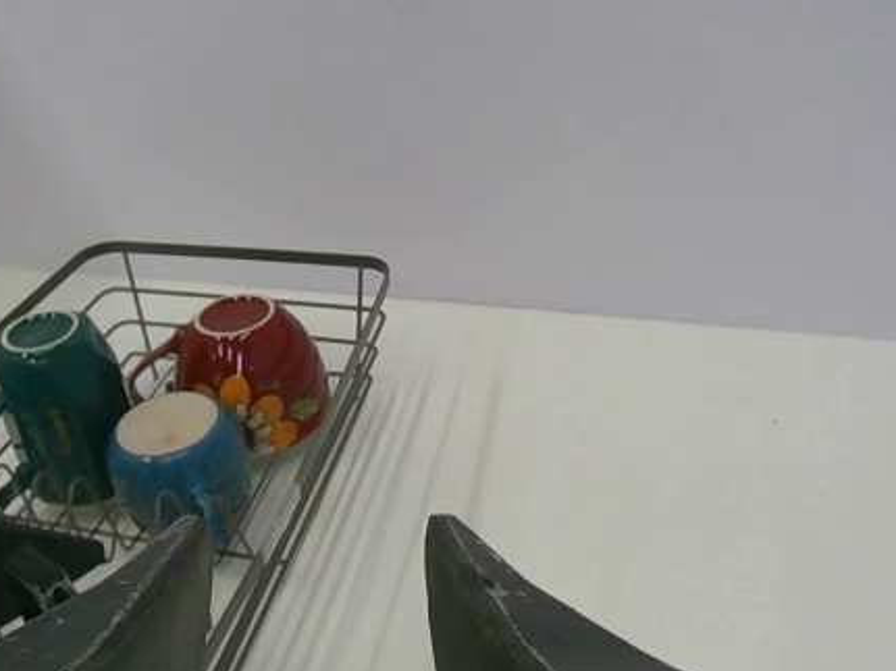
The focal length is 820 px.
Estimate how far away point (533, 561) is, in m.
0.492
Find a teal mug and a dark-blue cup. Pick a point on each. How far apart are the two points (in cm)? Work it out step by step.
Teal mug: at (61, 401), depth ≈ 48.7 cm
Dark-blue cup: at (177, 460), depth ≈ 46.6 cm
Difference across the image ≈ 8.1 cm
Depth difference = 48.7 - 46.6 = 2.1 cm
Distance = sqrt(difference across the image^2 + depth difference^2) = sqrt(8.1^2 + 2.1^2) = 8.4 cm
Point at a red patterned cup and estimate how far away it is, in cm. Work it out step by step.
Location: (242, 352)
Opposite edges: (174, 336), (328, 404)
Size in pixels = sqrt((328 - 174)^2 + (404 - 336)^2) = 168 px
Physical size ≈ 11.5 cm
Depth = focal length * physical size / size in pixels = 820 * 11.5 / 168 = 56.1 cm
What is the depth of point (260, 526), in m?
0.535
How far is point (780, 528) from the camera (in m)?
0.491
